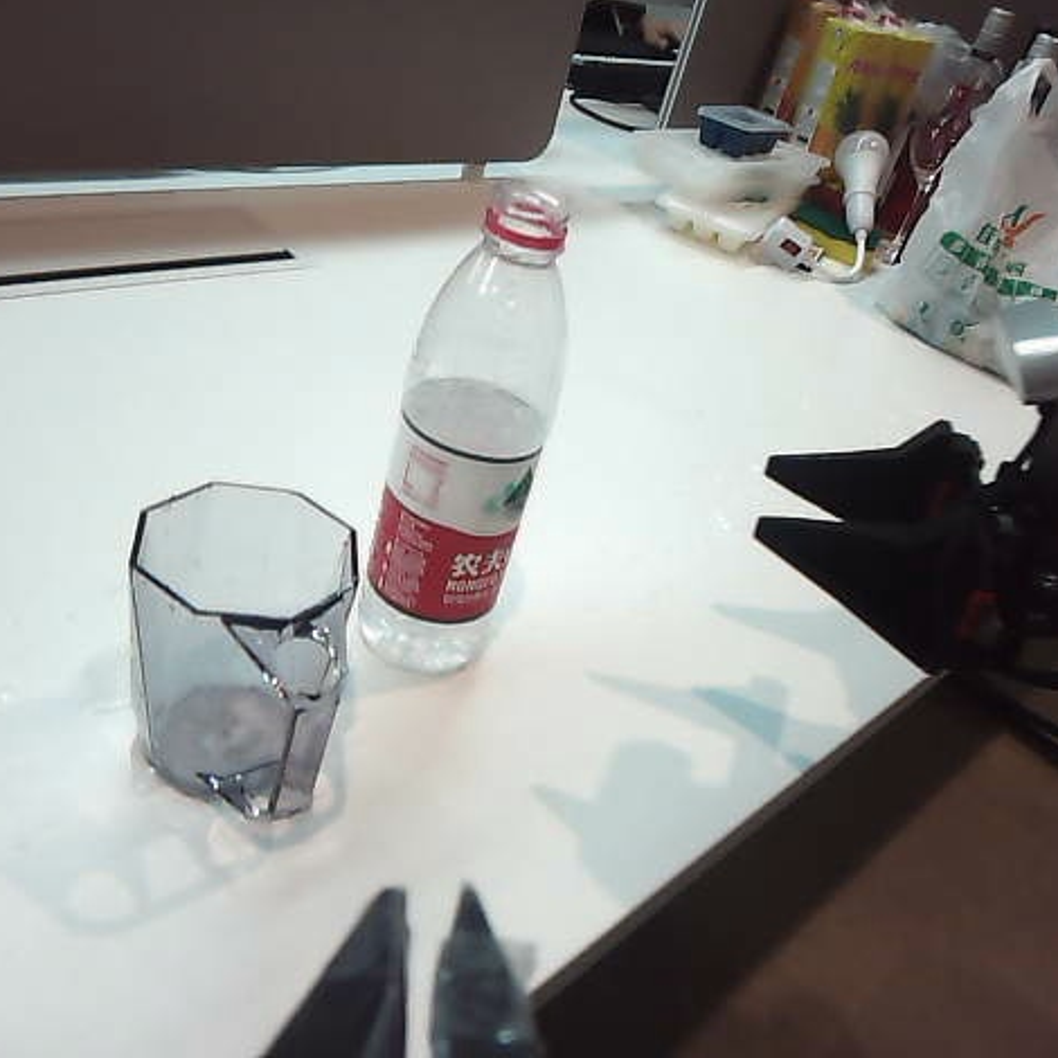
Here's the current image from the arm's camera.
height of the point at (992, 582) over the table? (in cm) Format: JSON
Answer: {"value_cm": 15}
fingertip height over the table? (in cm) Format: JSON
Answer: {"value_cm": 25}
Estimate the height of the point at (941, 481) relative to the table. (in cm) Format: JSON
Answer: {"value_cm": 15}
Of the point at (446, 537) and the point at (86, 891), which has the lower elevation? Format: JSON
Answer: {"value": "point at (86, 891)"}
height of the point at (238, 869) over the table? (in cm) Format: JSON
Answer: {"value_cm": 0}
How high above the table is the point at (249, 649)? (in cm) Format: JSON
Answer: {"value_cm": 9}
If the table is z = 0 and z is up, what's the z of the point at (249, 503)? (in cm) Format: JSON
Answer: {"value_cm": 10}
